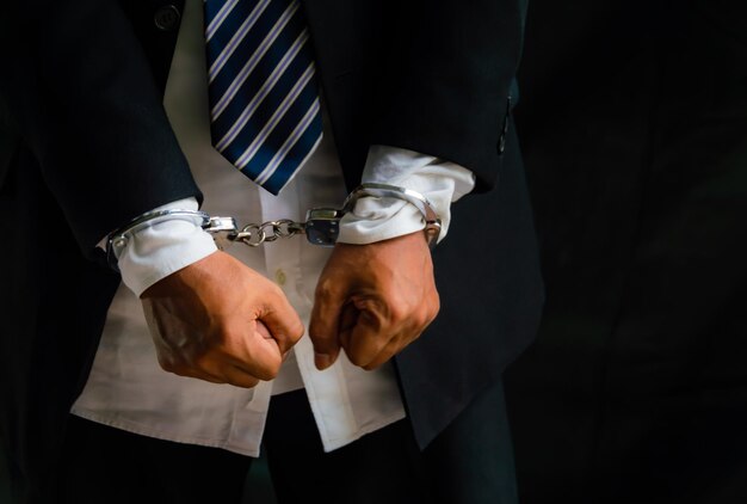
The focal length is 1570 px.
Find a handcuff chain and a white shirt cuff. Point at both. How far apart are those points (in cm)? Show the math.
Handcuff chain: pixel (266, 232), depth: about 104.0 cm
White shirt cuff: pixel (400, 210), depth: about 98.6 cm
Difference in the image plane: about 8.9 cm
Depth difference = 104.0 - 98.6 = 5.4 cm
Total distance = sqrt(difference in the image plane^2 + depth difference^2) = sqrt(8.9^2 + 5.4^2) = 10.4 cm
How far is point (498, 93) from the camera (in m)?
1.028
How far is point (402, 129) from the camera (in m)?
0.996
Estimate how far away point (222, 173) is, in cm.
104.3
